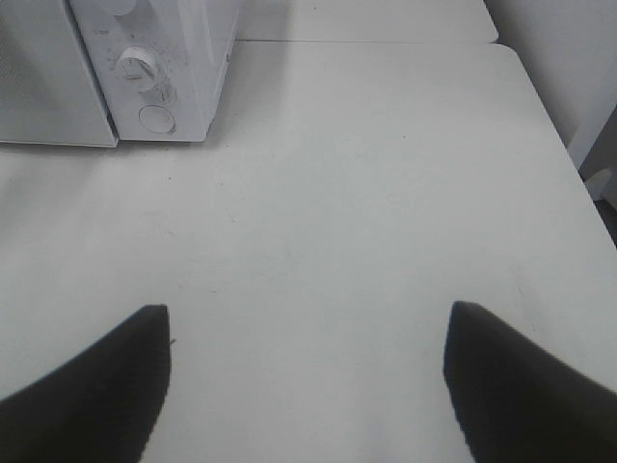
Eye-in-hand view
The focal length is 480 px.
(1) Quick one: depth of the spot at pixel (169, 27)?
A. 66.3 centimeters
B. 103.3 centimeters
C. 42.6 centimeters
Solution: C
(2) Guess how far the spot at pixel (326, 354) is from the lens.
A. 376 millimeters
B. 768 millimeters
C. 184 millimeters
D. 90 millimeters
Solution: A
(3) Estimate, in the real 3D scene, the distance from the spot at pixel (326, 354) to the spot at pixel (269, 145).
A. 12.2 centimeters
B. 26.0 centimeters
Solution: B
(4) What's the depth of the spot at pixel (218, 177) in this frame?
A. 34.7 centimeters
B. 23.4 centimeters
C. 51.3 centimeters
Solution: C
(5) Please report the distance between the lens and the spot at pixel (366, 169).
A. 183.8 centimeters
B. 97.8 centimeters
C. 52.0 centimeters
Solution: C
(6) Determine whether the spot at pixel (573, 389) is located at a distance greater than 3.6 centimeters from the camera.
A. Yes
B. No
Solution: A
